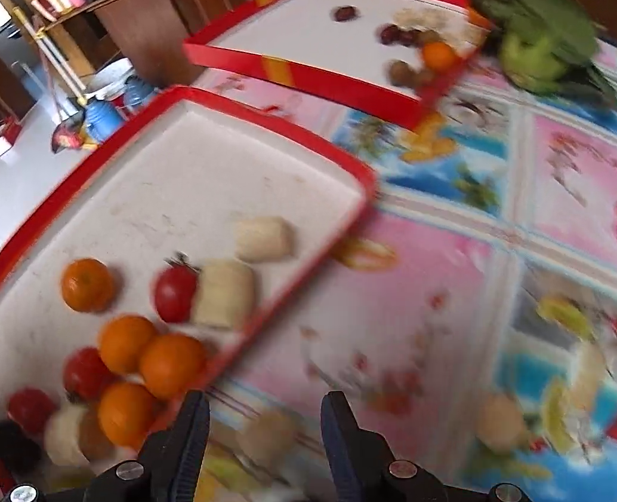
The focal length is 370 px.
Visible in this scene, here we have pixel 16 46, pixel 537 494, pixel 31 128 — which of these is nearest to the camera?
pixel 537 494

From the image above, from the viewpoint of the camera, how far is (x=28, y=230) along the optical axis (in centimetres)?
23.3

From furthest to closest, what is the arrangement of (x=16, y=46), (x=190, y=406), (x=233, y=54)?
(x=16, y=46) > (x=233, y=54) > (x=190, y=406)

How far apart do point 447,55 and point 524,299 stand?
0.201 m

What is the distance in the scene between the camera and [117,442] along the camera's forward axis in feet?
0.485

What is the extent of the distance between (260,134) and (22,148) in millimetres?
2935

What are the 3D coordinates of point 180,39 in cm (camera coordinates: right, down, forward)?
(-46.1, -85.1, 120.9)

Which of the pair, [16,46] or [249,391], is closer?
[249,391]

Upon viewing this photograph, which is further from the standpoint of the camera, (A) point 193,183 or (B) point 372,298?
(A) point 193,183

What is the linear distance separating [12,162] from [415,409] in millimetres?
3038

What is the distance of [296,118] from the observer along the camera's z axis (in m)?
0.288

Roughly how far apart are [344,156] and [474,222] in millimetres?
87

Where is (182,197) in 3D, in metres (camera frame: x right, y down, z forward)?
(-0.088, -0.040, 0.249)

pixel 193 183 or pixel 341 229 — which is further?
pixel 193 183

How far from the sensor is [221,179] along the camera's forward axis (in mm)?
252

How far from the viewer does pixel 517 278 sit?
0.610 ft

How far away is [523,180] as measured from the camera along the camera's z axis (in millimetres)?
219

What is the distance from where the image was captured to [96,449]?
15.1cm

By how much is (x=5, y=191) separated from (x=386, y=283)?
270.5 centimetres

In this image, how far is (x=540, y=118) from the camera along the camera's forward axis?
249 mm

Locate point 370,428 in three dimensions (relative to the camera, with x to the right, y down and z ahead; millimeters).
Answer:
(32, 84, 161)

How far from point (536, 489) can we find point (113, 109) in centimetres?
177.3

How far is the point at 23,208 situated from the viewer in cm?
165.7
